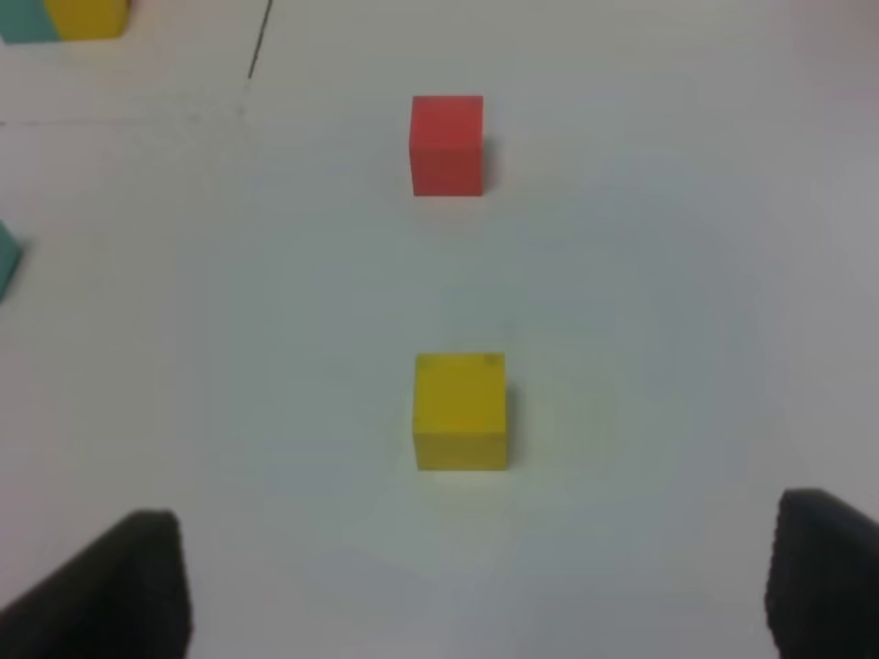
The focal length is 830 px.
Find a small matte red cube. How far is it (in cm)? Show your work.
Position in the image: (447, 122)
Opposite edges: (446, 96), (446, 195)
Size in the image = 195 - 96 = 99 px
Real size ≈ 5.4 cm
Depth = focal length · real size / size in the image = 830 · 5.4 / 99 = 45.3 cm
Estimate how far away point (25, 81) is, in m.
0.556
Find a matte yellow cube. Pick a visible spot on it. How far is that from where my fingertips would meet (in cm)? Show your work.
Where the fingertips would meet: at (459, 538), depth ≈ 12.0 cm
Matte yellow cube: at (459, 411), depth ≈ 35.3 cm
Forward = object depth - fingertip depth = 35.3 - 12.0 = 23.3 cm
Right of the fingertips ≈ 0.5 cm
Down from the fingertips ≈ 0.4 cm
Distance = √(forward² + right² + down²) = √(23.3² + 0.5² + 0.4²) = 23.3 cm
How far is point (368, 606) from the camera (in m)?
0.345
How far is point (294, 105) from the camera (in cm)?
53.4
